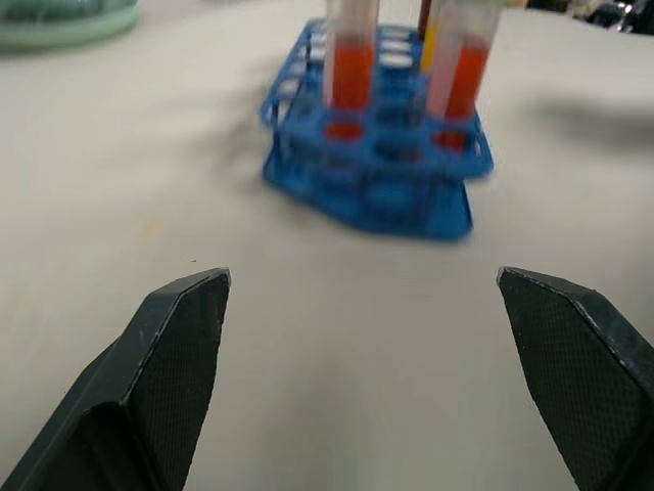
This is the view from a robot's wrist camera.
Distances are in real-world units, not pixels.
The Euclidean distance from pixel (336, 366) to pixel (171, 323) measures 100 mm.
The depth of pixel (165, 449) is 65 mm.
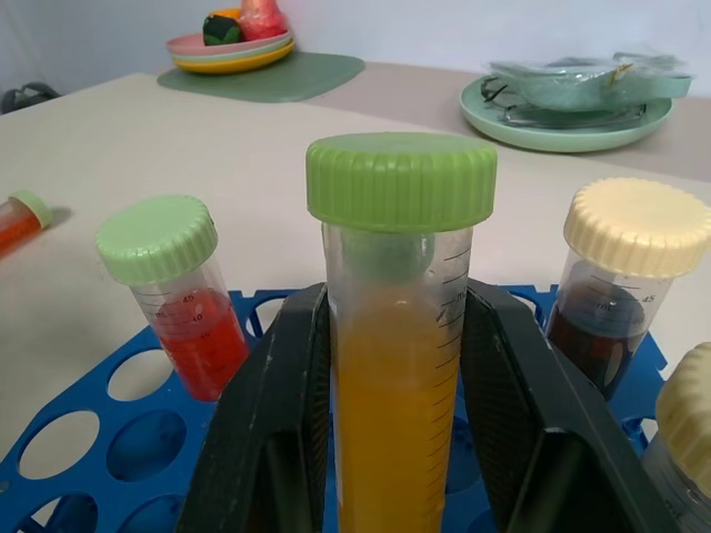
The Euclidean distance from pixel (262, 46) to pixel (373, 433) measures 689 mm.
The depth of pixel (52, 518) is 141 mm.
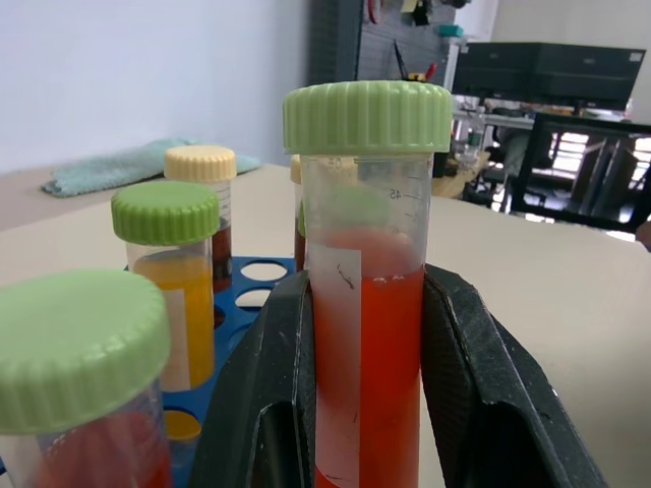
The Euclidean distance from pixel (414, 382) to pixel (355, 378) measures 14 mm.
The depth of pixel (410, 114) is 67 mm.
